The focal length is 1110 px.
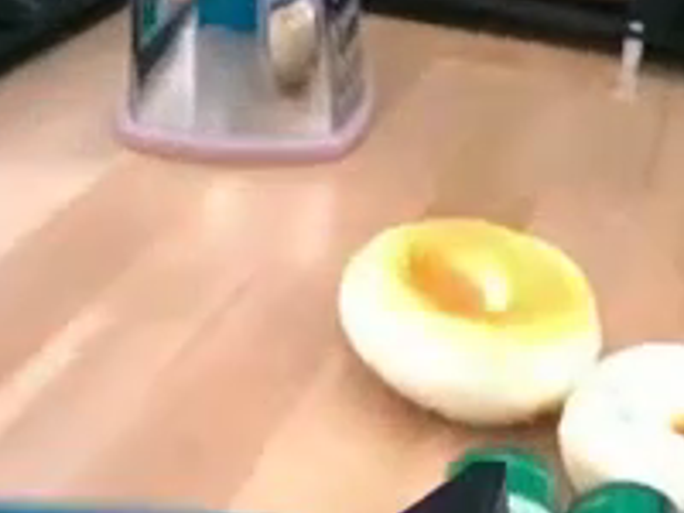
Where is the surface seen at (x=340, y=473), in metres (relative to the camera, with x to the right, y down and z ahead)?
(0.001, 0.070, 0.362)

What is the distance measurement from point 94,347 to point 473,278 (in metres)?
0.14

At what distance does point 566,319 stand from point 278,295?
0.413 feet

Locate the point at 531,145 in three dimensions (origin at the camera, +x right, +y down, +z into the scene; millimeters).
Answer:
(101, -59, 581)

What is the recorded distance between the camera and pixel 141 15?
547 millimetres

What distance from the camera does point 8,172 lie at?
21.27 inches

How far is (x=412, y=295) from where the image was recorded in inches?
15.23

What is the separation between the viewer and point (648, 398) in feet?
1.14

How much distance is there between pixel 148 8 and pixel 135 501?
10.46 inches

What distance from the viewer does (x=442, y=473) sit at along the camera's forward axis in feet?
1.19

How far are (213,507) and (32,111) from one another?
0.31m

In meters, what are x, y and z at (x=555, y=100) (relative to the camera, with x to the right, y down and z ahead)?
(0.124, -0.090, 0.634)

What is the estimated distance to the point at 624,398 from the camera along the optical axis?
34.6cm

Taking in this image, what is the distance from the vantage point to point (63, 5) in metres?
0.69

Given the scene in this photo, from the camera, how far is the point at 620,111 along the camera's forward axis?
626 millimetres

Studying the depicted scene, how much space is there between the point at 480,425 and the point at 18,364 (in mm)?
162

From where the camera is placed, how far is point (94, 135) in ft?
1.90

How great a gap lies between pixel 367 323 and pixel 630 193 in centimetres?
21.0
